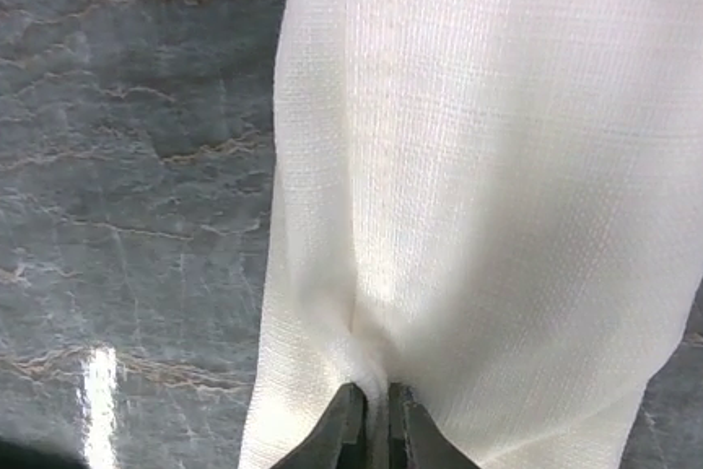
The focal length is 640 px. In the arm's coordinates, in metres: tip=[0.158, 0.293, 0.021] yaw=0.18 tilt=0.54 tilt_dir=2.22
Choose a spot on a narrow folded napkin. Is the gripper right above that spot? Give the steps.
Narrow folded napkin: pixel (519, 163)
Where the gripper would land: (377, 400)
Gap right in the picture ≈ 0.028 m
Gap up in the picture ≈ 0.055 m
Picture right, in the arm's axes = (cos(yaw), sin(yaw)) = (cos(0.18), sin(0.18)) = (0.984, 0.179)
Picture up, in the arm's axes = (-sin(yaw), cos(yaw)) = (-0.179, 0.984)
Move = gap right × picture right + gap up × picture up = 0.028 × (0.984, 0.179) + 0.055 × (-0.179, 0.984) = (0.018, 0.059) m
New position = tip + move = (0.158, 0.293) + (0.018, 0.059) = (0.176, 0.352) m
Distance to move = √(0.018² + 0.059²) = 0.062 m
Lined up (within 0.02 m)? 0.062 ≥ 0.02, so no
